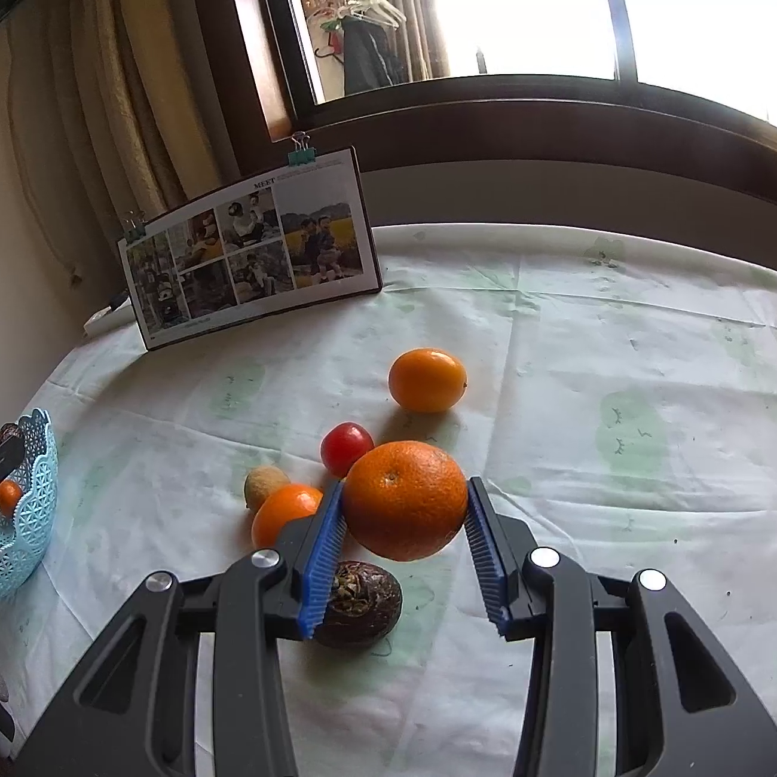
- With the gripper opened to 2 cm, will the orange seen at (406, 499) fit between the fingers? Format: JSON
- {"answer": false}
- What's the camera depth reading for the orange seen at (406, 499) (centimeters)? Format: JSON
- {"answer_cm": 9.9}
